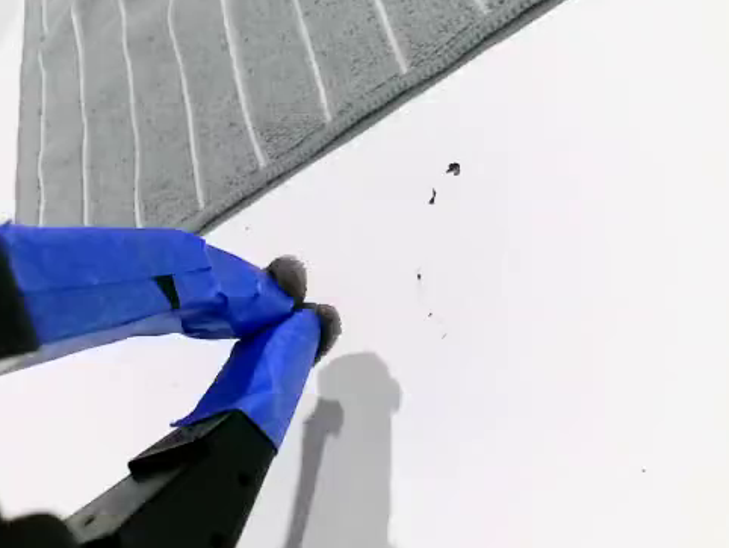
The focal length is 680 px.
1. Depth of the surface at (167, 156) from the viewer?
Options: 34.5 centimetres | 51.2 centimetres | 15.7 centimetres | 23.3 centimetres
23.3 centimetres
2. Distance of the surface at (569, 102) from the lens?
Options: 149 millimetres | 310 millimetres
149 millimetres
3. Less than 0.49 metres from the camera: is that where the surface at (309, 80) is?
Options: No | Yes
Yes
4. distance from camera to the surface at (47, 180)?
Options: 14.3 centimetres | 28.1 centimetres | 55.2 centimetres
28.1 centimetres
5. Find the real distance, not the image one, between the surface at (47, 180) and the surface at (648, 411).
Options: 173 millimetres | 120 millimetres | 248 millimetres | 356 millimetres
248 millimetres
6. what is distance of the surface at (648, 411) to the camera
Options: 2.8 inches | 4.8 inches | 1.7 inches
4.8 inches
